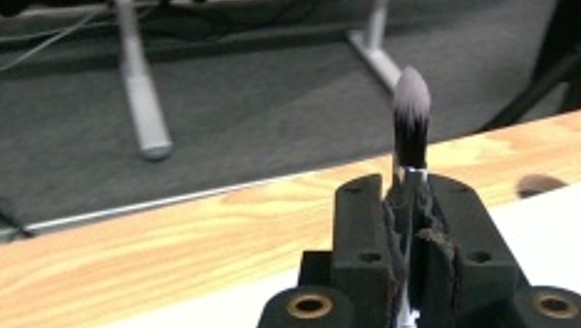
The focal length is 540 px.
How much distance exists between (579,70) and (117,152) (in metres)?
1.21

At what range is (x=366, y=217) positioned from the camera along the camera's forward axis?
0.09 metres

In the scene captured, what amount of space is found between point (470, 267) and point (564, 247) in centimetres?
30.0

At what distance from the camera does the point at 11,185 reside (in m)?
1.32

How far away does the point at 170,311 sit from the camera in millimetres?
288

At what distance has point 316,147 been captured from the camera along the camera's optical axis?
1.44 metres

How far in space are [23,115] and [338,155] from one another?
843 mm

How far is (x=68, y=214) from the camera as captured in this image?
1243 millimetres

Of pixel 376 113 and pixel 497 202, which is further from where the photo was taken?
pixel 376 113

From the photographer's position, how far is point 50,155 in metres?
1.40

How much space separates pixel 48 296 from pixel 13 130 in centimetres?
129.5

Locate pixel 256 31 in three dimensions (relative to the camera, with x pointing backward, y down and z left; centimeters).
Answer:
(-193.9, -45.9, 10.8)

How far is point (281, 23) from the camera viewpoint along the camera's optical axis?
1991mm

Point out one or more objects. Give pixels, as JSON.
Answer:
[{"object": "slim make-up brush", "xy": [410, 113]}]

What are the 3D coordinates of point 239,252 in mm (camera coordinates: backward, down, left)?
(-347, 57, 31)

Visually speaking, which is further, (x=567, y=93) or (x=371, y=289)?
(x=567, y=93)

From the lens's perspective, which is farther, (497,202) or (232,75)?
(232,75)

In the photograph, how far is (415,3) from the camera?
2181 mm
